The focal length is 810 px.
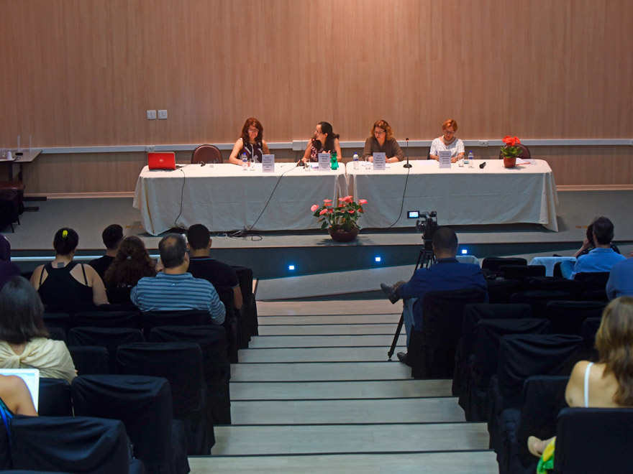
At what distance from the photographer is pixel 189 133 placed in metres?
10.0

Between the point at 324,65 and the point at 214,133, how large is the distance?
1.57 metres

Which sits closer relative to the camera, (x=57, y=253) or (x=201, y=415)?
(x=201, y=415)

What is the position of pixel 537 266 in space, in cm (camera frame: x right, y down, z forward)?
(144, 19, 527)

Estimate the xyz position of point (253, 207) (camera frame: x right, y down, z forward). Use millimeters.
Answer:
(-629, -298, 8115)

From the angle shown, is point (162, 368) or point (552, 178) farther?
point (552, 178)

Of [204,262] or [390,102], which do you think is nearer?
[204,262]

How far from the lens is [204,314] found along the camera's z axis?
12.8 feet

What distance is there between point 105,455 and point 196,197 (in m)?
5.74

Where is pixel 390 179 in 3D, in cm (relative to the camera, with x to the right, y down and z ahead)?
(74, -57, 804)

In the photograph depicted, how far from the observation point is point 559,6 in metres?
9.65

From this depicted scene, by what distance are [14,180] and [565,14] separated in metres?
6.83

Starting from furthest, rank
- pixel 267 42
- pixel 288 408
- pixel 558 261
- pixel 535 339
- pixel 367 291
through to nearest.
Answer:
pixel 267 42, pixel 367 291, pixel 558 261, pixel 288 408, pixel 535 339

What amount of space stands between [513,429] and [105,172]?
7.94 meters

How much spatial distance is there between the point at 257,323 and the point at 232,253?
1810 millimetres

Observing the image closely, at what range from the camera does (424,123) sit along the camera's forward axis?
9.92 metres

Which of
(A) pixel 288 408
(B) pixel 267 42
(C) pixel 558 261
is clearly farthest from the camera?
(B) pixel 267 42

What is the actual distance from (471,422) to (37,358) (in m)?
1.93

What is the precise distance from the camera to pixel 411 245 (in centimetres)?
744

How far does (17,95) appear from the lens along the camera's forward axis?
992 cm

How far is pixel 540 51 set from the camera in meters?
9.73

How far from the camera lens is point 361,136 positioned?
32.7ft

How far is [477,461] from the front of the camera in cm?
326
